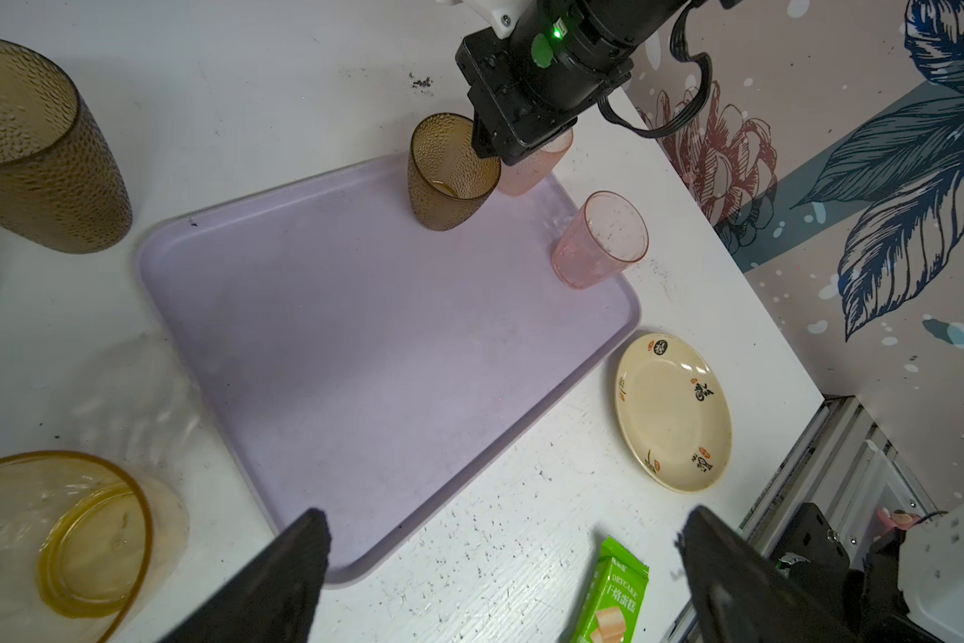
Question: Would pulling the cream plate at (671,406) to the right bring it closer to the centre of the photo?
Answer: no

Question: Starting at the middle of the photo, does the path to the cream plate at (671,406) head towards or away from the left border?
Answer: away from

